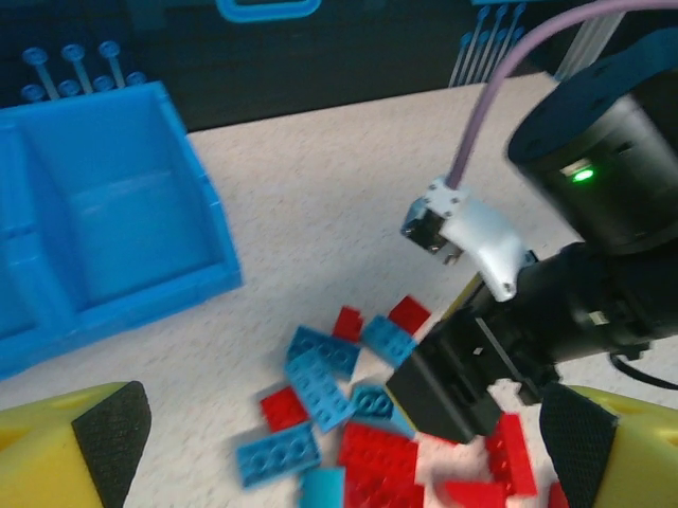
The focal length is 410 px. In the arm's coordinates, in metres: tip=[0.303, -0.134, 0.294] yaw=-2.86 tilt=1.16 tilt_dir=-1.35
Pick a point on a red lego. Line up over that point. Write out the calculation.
Red lego: pixel (408, 314)
Where the gripper would land: below the picture
Gap right in the picture ≈ 0.097 m
Gap up in the picture ≈ 0.182 m
Picture right, in the arm's axes = (cos(yaw), sin(yaw)) = (cos(-2.86), sin(-2.86)) = (-0.961, -0.278)
Picture up, in the arm's axes = (-sin(yaw), cos(yaw)) = (0.278, -0.961)
Move = gap right × picture right + gap up × picture up = 0.097 × (-0.961, -0.278) + 0.182 × (0.278, -0.961) = (-0.043, -0.202) m
Target = tip + move = (0.303, -0.134) + (-0.043, -0.202) = (0.260, -0.336) m
Distance to move = √((-0.043)² + (-0.202)²) = 0.207 m
Lined up already (within 0.02 m)? 0.207 ≥ 0.02, so no
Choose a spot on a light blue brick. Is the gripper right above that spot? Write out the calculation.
Light blue brick: pixel (288, 452)
Where the gripper would land: below the picture
Gap right in the picture ≈ -0.010 m
Gap up in the picture ≈ 0.051 m
Picture right, in the arm's axes = (cos(yaw), sin(yaw)) = (cos(-2.86), sin(-2.86)) = (-0.961, -0.278)
Picture up, in the arm's axes = (-sin(yaw), cos(yaw)) = (0.278, -0.961)
Move = gap right × picture right + gap up × picture up = -0.010 × (-0.961, -0.278) + 0.051 × (0.278, -0.961) = (0.024, -0.046) m
Target = tip + move = (0.303, -0.134) + (0.024, -0.046) = (0.327, -0.180) m
Distance to move = √(0.024² + (-0.046)²) = 0.052 m
Lined up (within 0.02 m)? 0.052 ≥ 0.02, so no
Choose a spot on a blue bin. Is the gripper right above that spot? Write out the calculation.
Blue bin: pixel (117, 242)
Where the gripper would land: below the picture
Gap right in the picture ≈ -0.217 m
Gap up in the picture ≈ 0.257 m
Picture right, in the arm's axes = (cos(yaw), sin(yaw)) = (cos(-2.86), sin(-2.86)) = (-0.961, -0.278)
Picture up, in the arm's axes = (-sin(yaw), cos(yaw)) = (0.278, -0.961)
Move = gap right × picture right + gap up × picture up = -0.217 × (-0.961, -0.278) + 0.257 × (0.278, -0.961) = (0.280, -0.187) m
Target = tip + move = (0.303, -0.134) + (0.280, -0.187) = (0.583, -0.321) m
Distance to move = √(0.280² + (-0.187)²) = 0.337 m
Lined up (within 0.02 m)? 0.337 ≥ 0.02, so no
